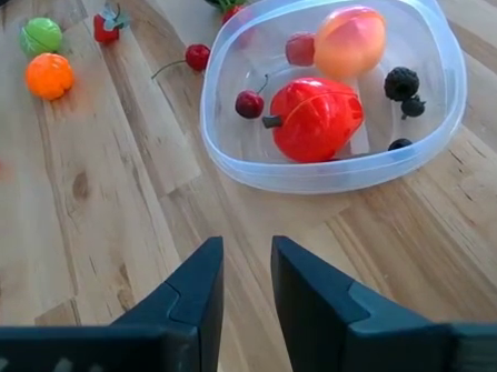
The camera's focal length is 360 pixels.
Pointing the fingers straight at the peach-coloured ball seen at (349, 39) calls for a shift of 8.7 cm to the right and 6.8 cm up.
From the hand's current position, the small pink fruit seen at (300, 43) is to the right.
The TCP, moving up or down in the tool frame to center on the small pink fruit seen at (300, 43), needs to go 6.6 cm up.
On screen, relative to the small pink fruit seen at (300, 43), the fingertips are lower.
